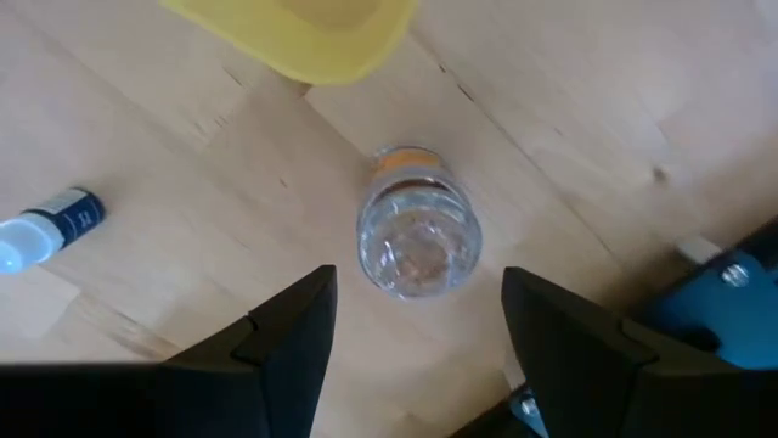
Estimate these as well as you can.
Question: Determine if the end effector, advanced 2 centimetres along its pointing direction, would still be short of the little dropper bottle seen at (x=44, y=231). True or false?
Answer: True.

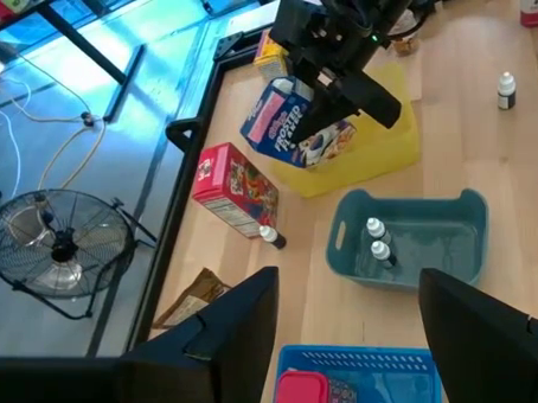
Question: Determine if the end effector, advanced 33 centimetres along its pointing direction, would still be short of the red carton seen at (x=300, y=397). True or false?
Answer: False.

